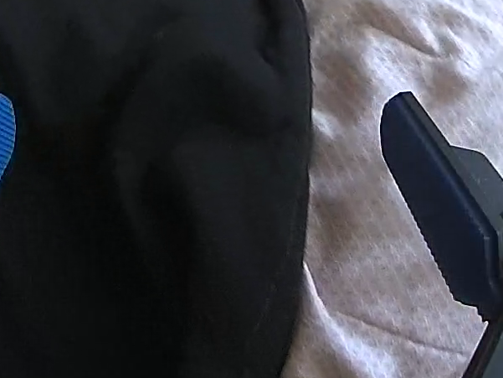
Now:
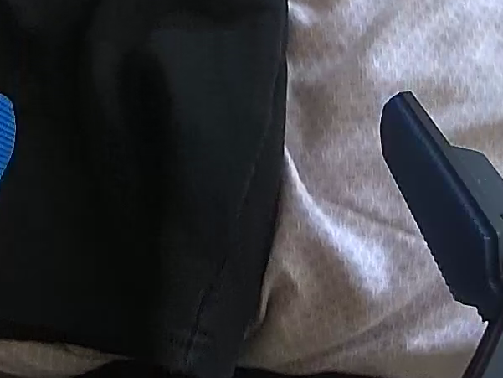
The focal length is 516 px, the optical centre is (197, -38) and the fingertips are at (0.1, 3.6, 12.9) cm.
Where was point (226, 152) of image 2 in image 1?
[248, 273]
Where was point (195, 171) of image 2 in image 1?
[217, 291]
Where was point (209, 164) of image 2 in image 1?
[231, 285]
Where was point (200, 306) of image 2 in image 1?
out of view
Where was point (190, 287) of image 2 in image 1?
out of view
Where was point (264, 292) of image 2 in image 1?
out of view
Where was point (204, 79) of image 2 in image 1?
[228, 200]
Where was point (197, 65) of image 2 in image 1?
[220, 186]
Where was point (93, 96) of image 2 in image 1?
[114, 209]
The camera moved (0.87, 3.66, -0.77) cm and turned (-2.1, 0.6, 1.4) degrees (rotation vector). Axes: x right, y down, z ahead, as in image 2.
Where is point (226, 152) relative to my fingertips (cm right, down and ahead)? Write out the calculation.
Match in image 1: (248, 273)
Lens distortion: too large to triangulate
Depth ≈ 16.3 cm
Right of the camera ≈ 0.9 cm
Down from the camera ≈ 6.3 cm
Offset = (right, down, depth) − fingertips = (0.9, 6.3, 16.3) − (0.1, 3.6, 12.9) = (0.8, 2.7, 3.4) cm
Between the fingers? no
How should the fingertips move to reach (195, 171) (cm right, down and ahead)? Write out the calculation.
Match in image 1: (217, 291)
Lens distortion: too large to triangulate
Depth ≈ 16.0 cm
Right of the camera ≈ -0.1 cm
Down from the camera ≈ 6.9 cm
Offset = (right, down, depth) − fingertips = (-0.1, 6.9, 16.0) − (0.1, 3.6, 12.9) = (-0.2, 3.3, 3.1) cm
Between the fingers? no
